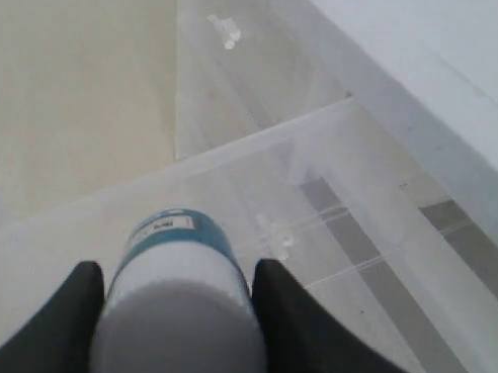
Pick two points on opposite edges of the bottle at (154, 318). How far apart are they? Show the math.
Actual size ≈ 2.9 cm
Edge pixels: (99, 318), (256, 318)
Apparent size = 256 − 99 = 157 px
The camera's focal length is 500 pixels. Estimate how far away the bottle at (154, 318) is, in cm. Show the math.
Depth = focal length × actual size / apparent size = 500 × 2.9 / 157 = 9.2 cm
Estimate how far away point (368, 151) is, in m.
0.20
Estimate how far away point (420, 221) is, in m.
0.20
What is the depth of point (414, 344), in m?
0.19
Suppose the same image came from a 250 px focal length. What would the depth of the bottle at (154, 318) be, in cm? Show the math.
Depth = focal length × actual size / apparent size = 250 × 2.9 / 157 = 4.6 cm
